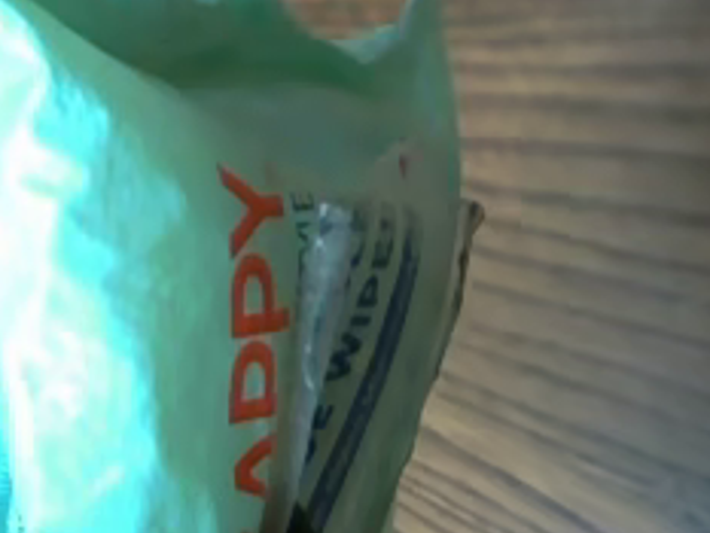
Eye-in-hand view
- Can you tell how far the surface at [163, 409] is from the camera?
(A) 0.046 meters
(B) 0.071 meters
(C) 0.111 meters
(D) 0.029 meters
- B
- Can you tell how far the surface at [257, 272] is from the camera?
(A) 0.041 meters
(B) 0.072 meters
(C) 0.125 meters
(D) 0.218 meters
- B
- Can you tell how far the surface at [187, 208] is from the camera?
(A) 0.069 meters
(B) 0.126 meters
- A
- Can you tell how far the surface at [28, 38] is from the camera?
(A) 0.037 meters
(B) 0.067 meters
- B
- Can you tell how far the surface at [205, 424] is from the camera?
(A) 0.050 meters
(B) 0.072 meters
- B
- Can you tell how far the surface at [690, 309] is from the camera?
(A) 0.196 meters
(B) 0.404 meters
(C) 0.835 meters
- A
